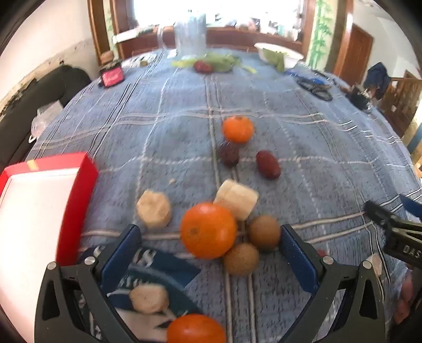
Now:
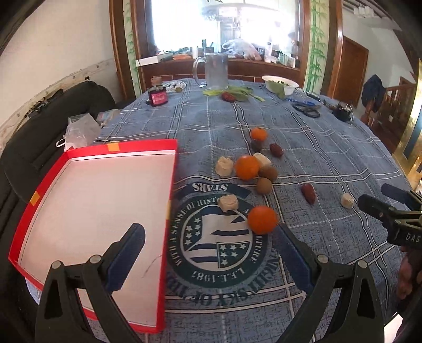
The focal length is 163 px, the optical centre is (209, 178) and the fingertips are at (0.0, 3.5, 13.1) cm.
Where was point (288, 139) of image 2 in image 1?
[291, 137]
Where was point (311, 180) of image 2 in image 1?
[327, 233]
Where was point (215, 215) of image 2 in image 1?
[126, 311]
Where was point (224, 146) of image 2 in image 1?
[168, 155]
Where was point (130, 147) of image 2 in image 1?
[46, 164]
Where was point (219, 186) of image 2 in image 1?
[141, 255]
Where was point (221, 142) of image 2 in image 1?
[164, 148]
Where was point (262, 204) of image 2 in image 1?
[216, 304]
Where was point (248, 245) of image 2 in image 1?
out of view
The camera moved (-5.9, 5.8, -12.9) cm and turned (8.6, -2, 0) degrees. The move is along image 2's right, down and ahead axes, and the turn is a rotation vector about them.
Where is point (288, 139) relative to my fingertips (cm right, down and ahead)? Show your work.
Same point in image 1: (291, 137)
Lens distortion: too large to triangulate
Depth by eye ≈ 29.8 cm
Right of the camera ≈ 16.0 cm
Down from the camera ≈ -8.1 cm
From the fingertips = (right, down, depth) - fingertips = (16.0, -8.1, 29.8) - (0.0, 3.5, 13.1) = (16.0, -11.6, 16.7) cm
Between the fingers? no
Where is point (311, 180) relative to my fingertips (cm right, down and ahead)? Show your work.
Same point in image 1: (327, 233)
Lens distortion: too large to triangulate
Depth by eye ≈ 22.2 cm
Right of the camera ≈ 16.1 cm
Down from the camera ≈ 0.3 cm
From the fingertips = (right, down, depth) - fingertips = (16.1, 0.3, 22.2) - (0.0, 3.5, 13.1) = (16.1, -3.2, 9.1) cm
Between the fingers? no
